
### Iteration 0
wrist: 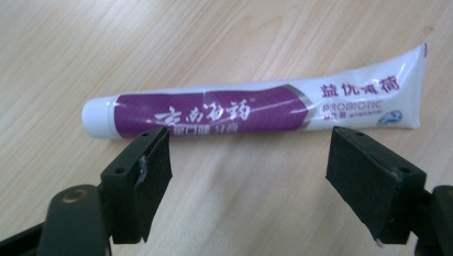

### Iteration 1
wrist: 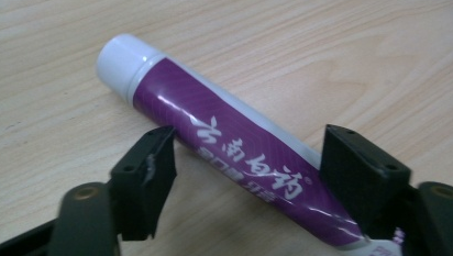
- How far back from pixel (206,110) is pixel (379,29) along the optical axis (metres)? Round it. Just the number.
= 0.05
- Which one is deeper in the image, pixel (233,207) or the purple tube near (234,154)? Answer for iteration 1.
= pixel (233,207)
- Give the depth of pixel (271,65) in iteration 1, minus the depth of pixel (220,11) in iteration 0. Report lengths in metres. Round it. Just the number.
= -0.04
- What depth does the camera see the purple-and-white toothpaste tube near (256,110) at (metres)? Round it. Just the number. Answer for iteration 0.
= 0.13
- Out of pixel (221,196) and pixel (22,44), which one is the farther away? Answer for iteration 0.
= pixel (22,44)
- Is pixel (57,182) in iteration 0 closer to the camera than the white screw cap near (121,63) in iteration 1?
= no
